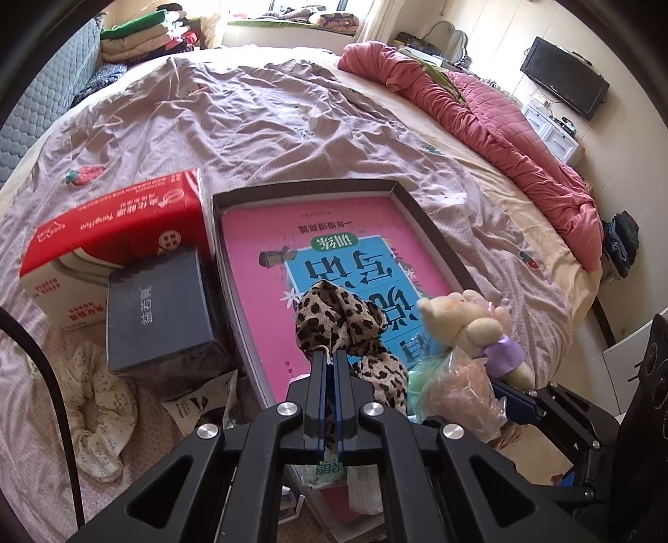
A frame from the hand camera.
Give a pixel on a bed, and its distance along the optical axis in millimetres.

251,125, 356 millimeters

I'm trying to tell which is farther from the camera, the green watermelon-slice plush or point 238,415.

I'd need a view that shows the green watermelon-slice plush, and this one doesn't.

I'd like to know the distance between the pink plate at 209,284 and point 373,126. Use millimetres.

No pink plate in view, so I can't say.

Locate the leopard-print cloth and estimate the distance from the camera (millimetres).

334,318, 128 millimeters

